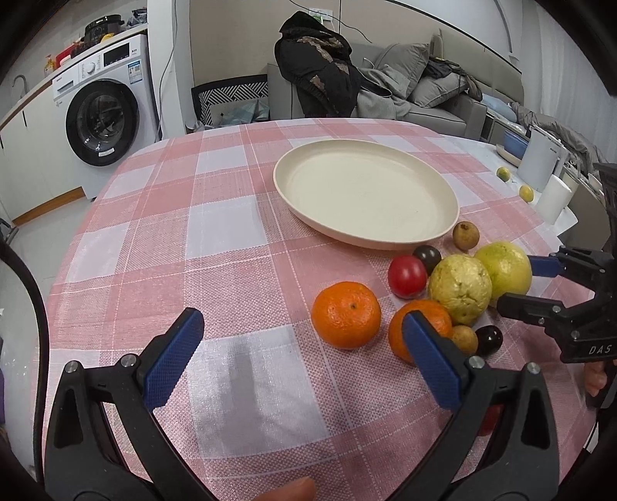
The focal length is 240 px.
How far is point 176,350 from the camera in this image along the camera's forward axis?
7.8cm

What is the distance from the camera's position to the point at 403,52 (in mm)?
998

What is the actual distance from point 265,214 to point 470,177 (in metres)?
0.34

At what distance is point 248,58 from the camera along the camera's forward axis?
123.6 centimetres

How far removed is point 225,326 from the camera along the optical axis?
0.14 meters

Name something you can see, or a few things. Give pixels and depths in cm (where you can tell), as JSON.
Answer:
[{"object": "empty cream plate", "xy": [366, 193], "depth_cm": 24.8}, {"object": "side counter", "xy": [565, 220]}, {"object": "washing machine", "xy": [104, 116]}, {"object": "red tomato", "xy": [407, 276], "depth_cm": 14.6}, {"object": "pink checked cloth", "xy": [216, 231], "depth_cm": 20.5}]

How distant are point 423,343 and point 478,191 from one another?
1.040 feet

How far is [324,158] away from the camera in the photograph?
0.954ft

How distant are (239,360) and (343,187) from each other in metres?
0.20

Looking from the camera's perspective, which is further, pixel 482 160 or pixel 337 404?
pixel 482 160

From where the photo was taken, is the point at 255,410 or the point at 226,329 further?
the point at 226,329

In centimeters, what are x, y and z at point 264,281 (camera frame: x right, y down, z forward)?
(-2.8, 2.9, 16.9)

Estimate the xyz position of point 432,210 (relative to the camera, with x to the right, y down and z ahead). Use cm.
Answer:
(14.2, -3.4, 23.1)

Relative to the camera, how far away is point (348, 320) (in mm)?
117

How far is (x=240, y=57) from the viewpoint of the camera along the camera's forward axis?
121.6 cm

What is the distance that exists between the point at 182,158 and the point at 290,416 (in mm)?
358

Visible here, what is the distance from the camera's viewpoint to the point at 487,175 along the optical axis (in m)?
0.33

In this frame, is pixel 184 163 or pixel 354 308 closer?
pixel 354 308
